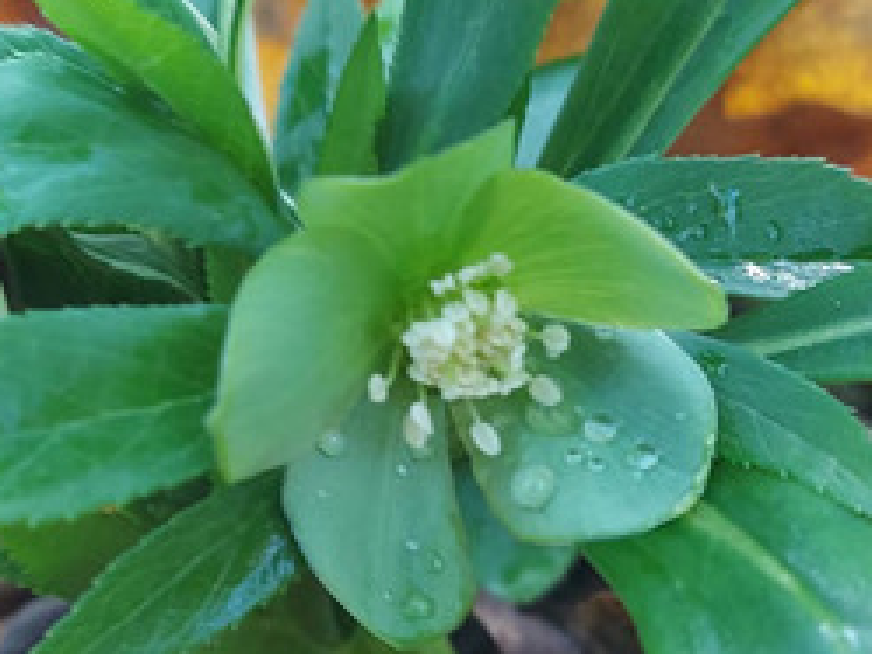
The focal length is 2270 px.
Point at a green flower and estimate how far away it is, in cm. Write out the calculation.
Pixel: (464, 375)
Opposite edges: (218, 445), (723, 302)
Size in pixels = √((723 - 218)² + (445 - 302)²) = 525 px
Real size ≈ 4.8 cm
Depth = focal length × real size / size in pixels = 2270 × 4.8 / 525 = 20.8 cm
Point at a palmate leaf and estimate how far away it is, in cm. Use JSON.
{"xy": [1, 424], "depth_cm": 19.4}
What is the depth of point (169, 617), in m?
0.207
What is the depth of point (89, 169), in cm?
20.9
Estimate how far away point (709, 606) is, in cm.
19.8
